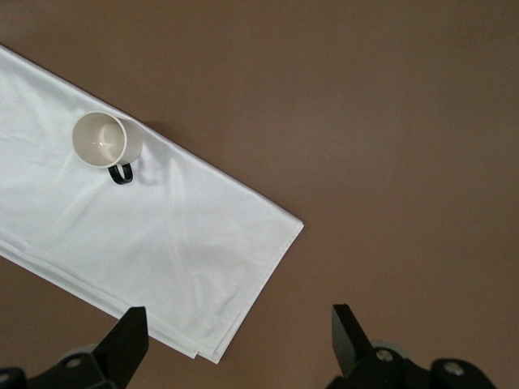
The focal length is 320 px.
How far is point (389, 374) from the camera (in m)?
0.095
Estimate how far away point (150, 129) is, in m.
0.590
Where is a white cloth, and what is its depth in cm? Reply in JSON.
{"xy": [181, 242], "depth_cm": 60.7}
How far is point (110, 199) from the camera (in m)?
0.601
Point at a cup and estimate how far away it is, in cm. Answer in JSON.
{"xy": [107, 141], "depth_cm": 59.3}
